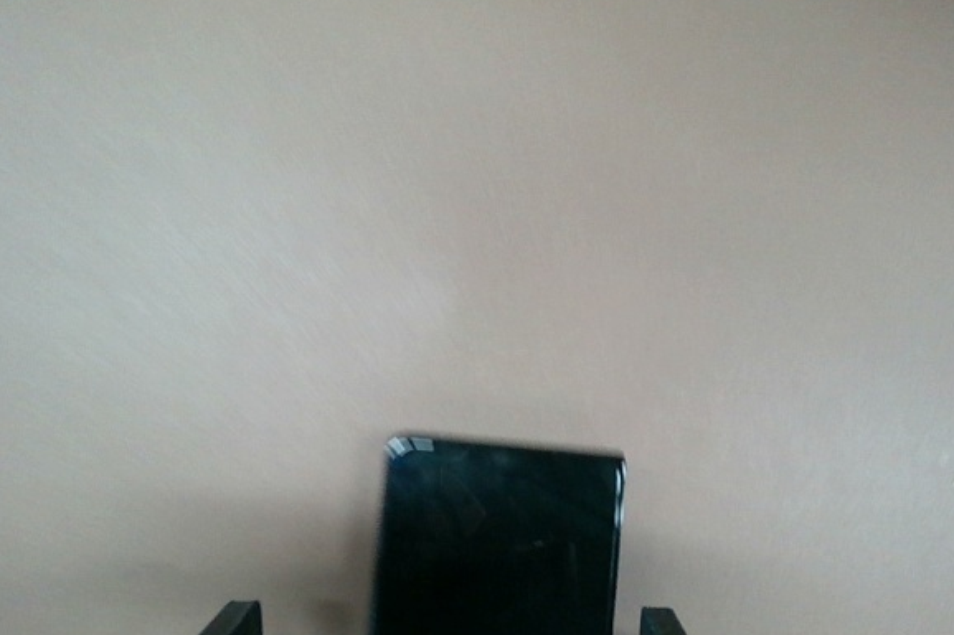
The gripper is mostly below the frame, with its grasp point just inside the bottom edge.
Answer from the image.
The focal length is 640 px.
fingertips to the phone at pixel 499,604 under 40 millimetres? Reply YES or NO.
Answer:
YES
